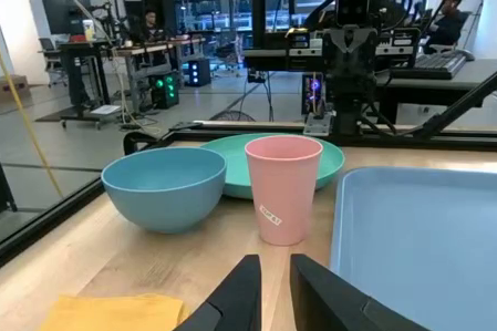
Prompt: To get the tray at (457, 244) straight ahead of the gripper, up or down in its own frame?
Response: Down

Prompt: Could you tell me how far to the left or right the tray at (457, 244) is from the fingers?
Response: 0.236 metres to the right

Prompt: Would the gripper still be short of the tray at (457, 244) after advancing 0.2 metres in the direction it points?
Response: Yes

